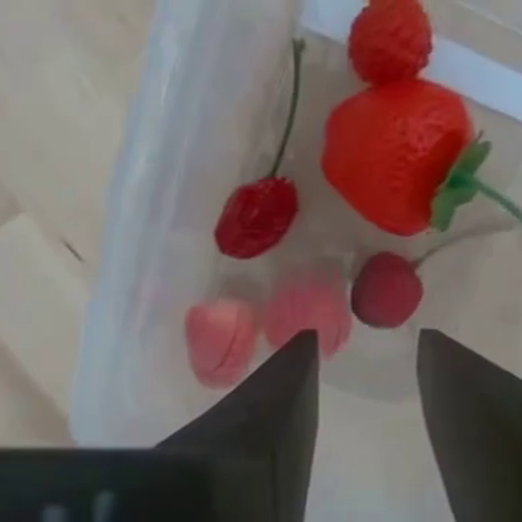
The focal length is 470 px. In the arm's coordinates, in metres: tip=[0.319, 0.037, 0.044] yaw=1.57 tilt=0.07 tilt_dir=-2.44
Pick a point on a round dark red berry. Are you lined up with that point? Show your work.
Round dark red berry: pixel (386, 290)
Spot straight below the gripper: (369, 279)
Error right in the image ≈ 0.005 m
Error up in the image ≈ -0.003 m
Image right, in the arm's axes = (cos(yaw), sin(yaw)) = (cos(1.57), sin(1.57)) = (0.001, 1.000)
Image up, in the arm's axes = (-sin(yaw), cos(yaw)) = (-1.000, 0.001)
Move = error right · image right + error up · image up = 0.005 · (0.001, 1.000) + (-0.003) · (-1.000, 0.001) = (0.003, 0.005) m
New position = tip + move = (0.319, 0.037) + (0.003, 0.005) = (0.322, 0.042) m
Distance to move = √(0.003² + 0.005²) = 0.006 m
Lined up (within 0.02 m)? 0.006 < 0.02, so yes
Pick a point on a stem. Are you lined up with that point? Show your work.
Stem: pixel (289, 119)
Spot straight below the gripper: (369, 279)
Error right in the image ≈ -0.026 m
Error up in the image ≈ 0.049 m
Image right, in the arm's axes = (cos(yaw), sin(yaw)) = (cos(1.57), sin(1.57)) = (0.001, 1.000)
Image up, in the arm's axes = (-sin(yaw), cos(yaw)) = (-1.000, 0.001)
Move = error right · image right + error up · image up = -0.026 · (0.001, 1.000) + 0.049 · (-1.000, 0.001) = (-0.049, -0.026) m
New position = tip + move = (0.319, 0.037) + (-0.049, -0.026) = (0.270, 0.011) m
Distance to move = √((-0.049)² + (-0.026)²) = 0.055 m
Lined up (within 0.02 m)? 0.055 ≥ 0.02, so no
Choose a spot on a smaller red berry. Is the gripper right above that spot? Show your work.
Smaller red berry: pixel (387, 38)
Spot straight below the gripper: (369, 279)
Error right in the image ≈ 0.003 m
Error up in the image ≈ 0.069 m
Image right, in the arm's axes = (cos(yaw), sin(yaw)) = (cos(1.57), sin(1.57)) = (0.001, 1.000)
Image up, in the arm's axes = (-sin(yaw), cos(yaw)) = (-1.000, 0.001)
Move = error right · image right + error up · image up = 0.003 · (0.001, 1.000) + 0.069 · (-1.000, 0.001) = (-0.069, 0.003) m
New position = tip + move = (0.319, 0.037) + (-0.069, 0.003) = (0.250, 0.040) m
Distance to move = √((-0.069)² + 0.003²) = 0.069 m
Lined up (within 0.02 m)? 0.069 ≥ 0.02, so no
